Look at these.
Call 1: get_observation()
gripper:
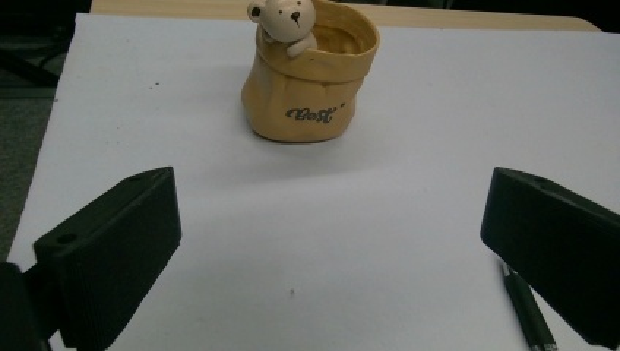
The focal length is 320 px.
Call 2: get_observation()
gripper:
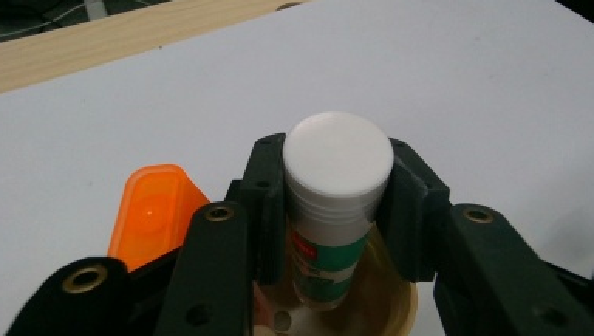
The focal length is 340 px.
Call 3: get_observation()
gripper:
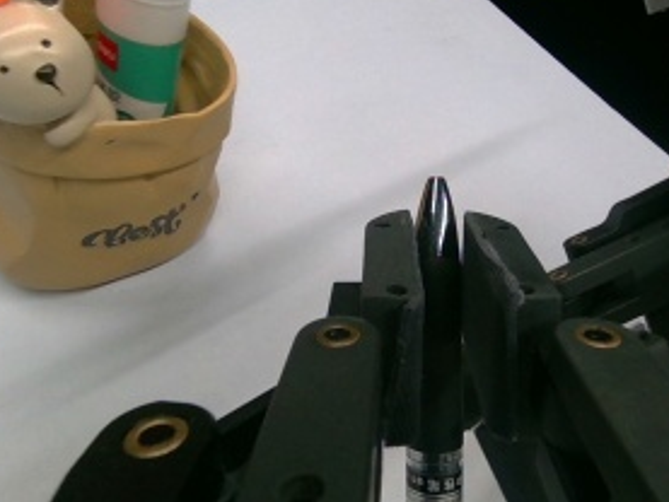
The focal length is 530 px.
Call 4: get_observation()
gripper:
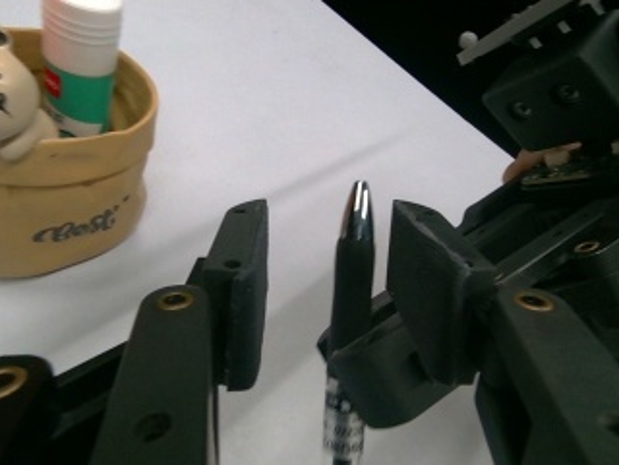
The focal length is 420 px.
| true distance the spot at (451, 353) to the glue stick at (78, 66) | 15.7cm |
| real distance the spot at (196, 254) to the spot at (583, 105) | 17.9cm |
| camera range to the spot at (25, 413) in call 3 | 17.2cm |
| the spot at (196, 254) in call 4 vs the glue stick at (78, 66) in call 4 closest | the glue stick at (78, 66) in call 4 |
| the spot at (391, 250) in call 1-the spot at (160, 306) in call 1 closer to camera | the spot at (160, 306) in call 1 |
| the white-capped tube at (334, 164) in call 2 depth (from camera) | 8.9cm |
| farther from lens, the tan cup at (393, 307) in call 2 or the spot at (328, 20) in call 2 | the spot at (328, 20) in call 2 |
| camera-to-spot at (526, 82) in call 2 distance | 28.0cm |
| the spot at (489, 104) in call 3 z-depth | 36.8cm |
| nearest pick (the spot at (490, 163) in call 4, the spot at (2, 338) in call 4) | the spot at (2, 338) in call 4 |
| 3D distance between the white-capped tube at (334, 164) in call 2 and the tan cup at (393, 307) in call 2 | 5.6cm |
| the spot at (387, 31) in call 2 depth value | 30.9cm |
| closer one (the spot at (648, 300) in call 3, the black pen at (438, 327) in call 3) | the black pen at (438, 327) in call 3 |
